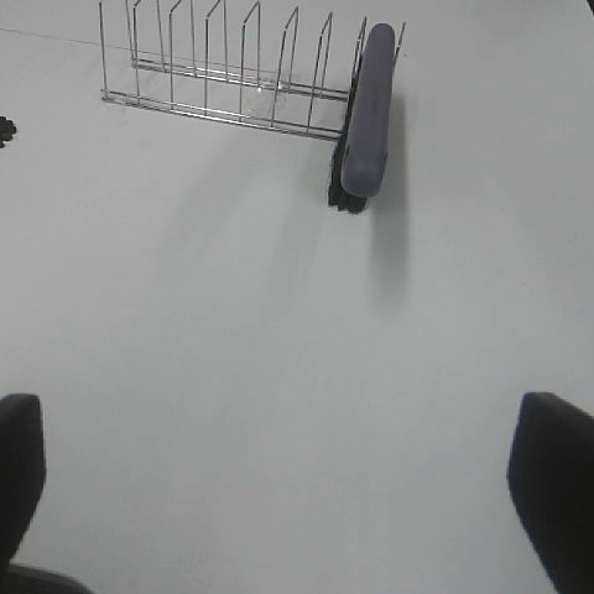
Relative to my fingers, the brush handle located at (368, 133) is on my right.
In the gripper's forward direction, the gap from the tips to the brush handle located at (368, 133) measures 31.2 cm.
